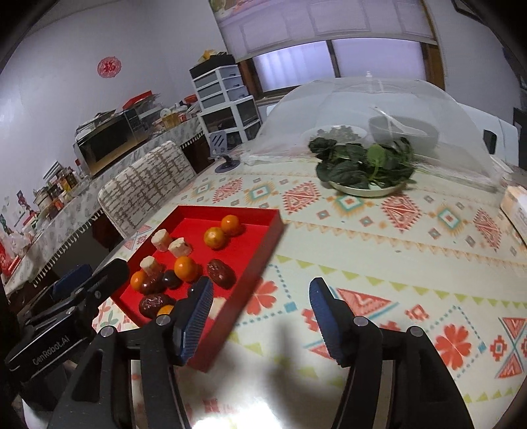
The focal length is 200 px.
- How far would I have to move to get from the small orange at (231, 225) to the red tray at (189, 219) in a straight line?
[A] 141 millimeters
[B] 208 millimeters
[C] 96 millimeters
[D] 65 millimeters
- A
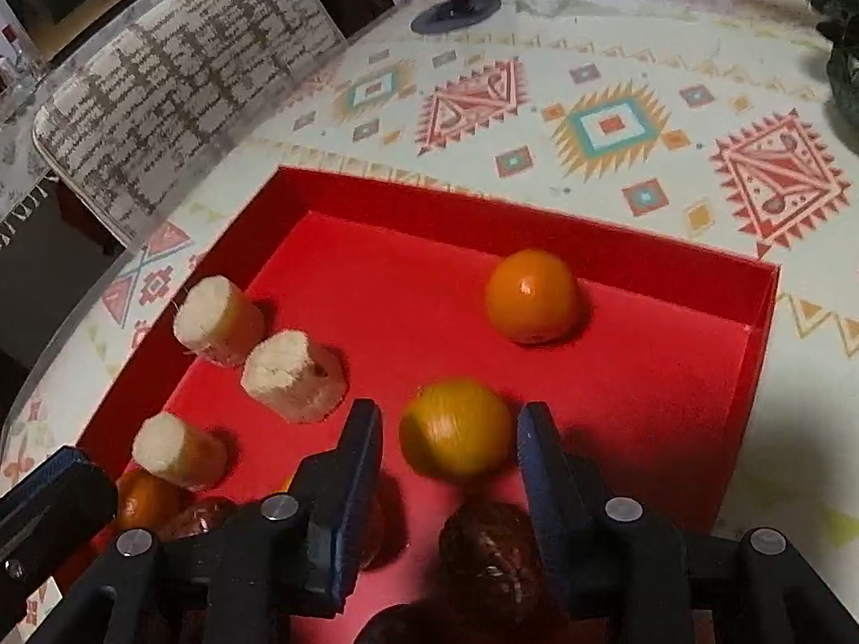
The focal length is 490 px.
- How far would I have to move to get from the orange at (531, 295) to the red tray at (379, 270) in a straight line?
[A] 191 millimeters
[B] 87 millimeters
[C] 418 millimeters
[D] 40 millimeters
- B
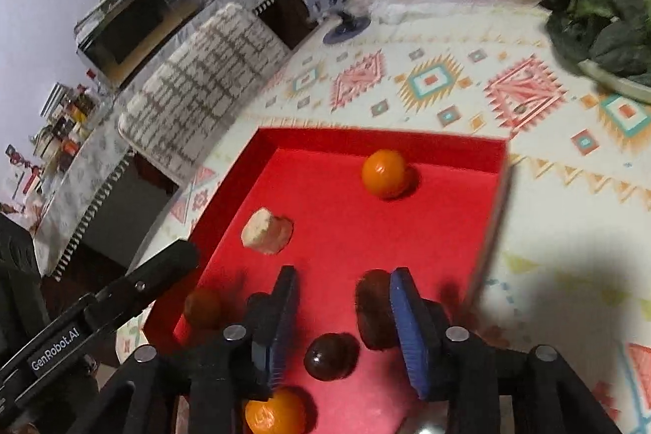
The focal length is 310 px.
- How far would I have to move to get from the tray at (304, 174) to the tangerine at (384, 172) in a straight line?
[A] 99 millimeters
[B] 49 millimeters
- A
